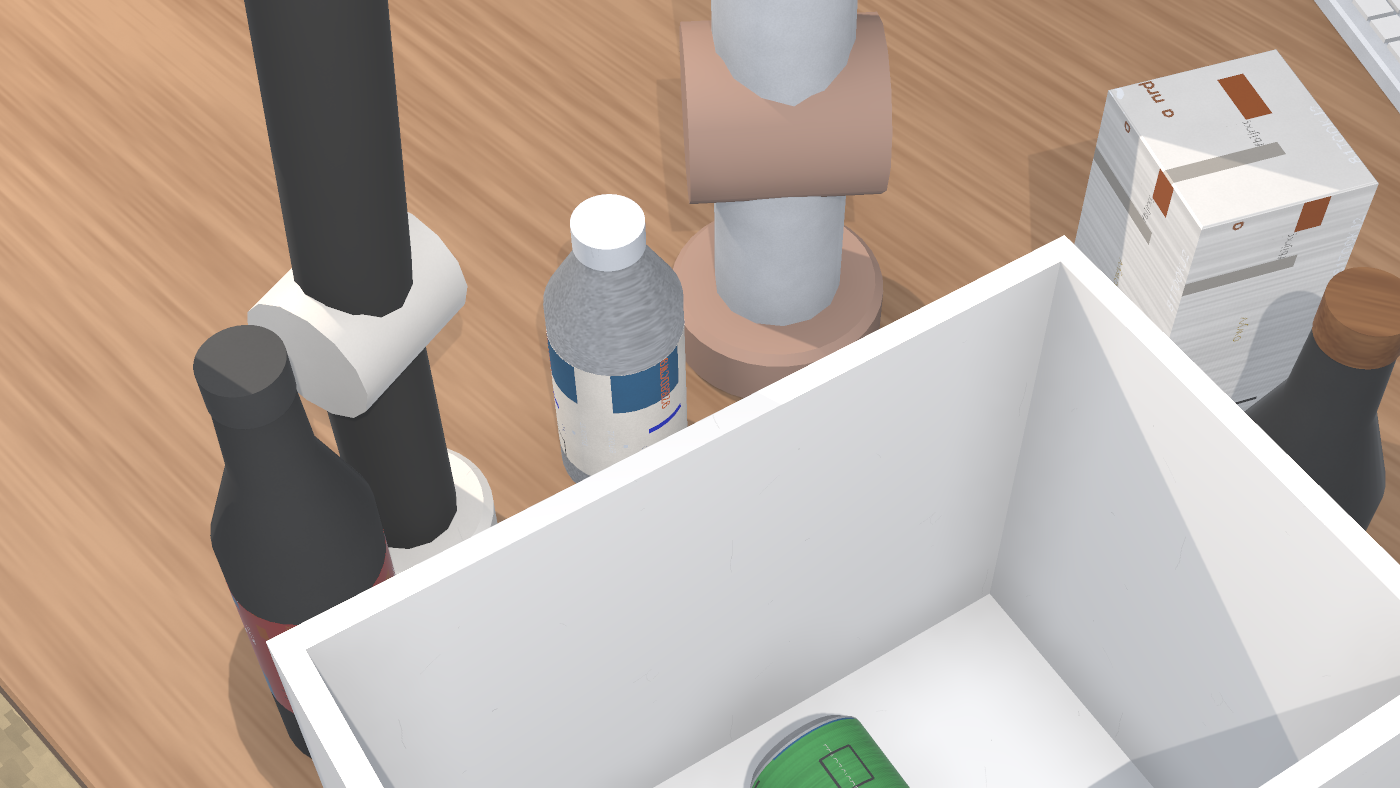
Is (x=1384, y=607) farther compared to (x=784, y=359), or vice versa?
(x=784, y=359)

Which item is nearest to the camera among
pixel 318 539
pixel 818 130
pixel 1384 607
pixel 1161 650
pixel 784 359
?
pixel 1384 607

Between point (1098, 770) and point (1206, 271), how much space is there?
21.2 cm

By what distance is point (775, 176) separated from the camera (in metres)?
0.765

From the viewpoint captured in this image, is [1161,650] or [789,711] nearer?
[1161,650]

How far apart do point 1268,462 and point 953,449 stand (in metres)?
0.136

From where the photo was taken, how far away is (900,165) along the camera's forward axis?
3.174ft

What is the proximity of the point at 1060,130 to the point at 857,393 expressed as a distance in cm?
41.3

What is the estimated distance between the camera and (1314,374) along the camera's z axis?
62.4 cm

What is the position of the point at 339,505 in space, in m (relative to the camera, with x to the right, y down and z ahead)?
(-0.126, 0.039, 0.648)

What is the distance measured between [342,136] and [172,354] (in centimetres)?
34.7

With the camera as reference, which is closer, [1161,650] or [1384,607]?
[1384,607]

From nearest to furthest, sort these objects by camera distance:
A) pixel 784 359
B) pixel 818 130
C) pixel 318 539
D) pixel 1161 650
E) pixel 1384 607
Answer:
pixel 1384 607 → pixel 318 539 → pixel 1161 650 → pixel 818 130 → pixel 784 359

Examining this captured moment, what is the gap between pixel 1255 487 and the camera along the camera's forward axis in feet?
1.935

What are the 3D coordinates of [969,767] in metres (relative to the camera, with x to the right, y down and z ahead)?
(0.110, 0.152, 0.754)

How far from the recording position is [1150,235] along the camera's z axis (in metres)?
0.701

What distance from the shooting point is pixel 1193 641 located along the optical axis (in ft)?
2.190

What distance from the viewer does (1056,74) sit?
3.307ft

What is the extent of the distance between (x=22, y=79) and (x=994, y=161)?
53.1 cm

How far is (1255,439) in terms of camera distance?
0.586m

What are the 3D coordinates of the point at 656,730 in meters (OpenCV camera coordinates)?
(-0.017, 0.130, 0.715)

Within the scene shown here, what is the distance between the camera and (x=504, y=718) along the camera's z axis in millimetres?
640
